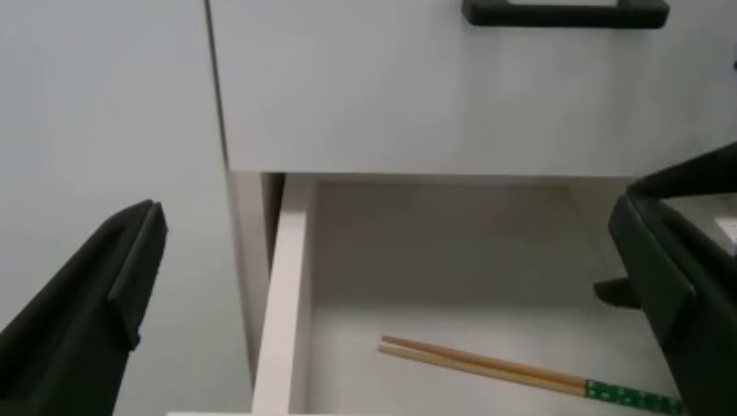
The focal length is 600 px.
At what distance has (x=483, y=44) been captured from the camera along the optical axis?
32.0 cm

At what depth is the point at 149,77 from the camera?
0.31m

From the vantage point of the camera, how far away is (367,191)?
0.61 meters

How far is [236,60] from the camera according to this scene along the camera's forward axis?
0.31 meters

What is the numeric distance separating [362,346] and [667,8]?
0.31 metres

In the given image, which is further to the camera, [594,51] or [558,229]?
[558,229]

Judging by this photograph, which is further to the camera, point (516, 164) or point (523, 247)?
point (523, 247)

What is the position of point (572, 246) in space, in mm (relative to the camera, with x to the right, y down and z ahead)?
(192, 37, 563)

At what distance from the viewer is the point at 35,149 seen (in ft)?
1.08

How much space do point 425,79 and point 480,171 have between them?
71 mm

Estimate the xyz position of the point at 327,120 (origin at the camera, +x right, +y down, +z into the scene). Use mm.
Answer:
(-23, -48, 336)

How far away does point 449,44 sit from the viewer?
319mm

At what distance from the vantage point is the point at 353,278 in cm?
52.1

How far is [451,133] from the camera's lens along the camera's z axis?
0.35 metres

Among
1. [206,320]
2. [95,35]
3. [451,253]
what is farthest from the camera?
[451,253]

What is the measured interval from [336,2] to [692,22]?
188mm

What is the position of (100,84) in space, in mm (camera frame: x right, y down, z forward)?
(-142, -65, 314)

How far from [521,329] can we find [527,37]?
256 mm

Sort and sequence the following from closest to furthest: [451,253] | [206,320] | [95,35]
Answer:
[95,35] < [206,320] < [451,253]

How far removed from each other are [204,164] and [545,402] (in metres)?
0.29

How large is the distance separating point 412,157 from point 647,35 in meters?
0.14

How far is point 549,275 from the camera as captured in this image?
0.54 m

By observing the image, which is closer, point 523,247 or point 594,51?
point 594,51
